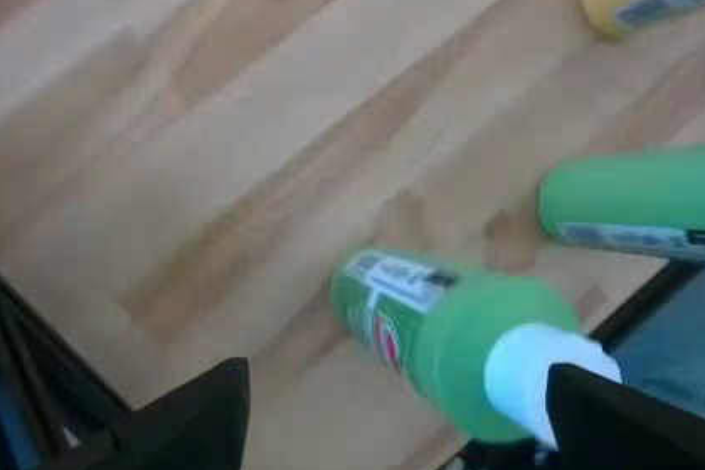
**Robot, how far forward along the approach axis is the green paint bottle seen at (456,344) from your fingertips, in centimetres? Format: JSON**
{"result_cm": 4.1}

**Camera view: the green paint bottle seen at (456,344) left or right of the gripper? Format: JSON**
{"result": "right"}

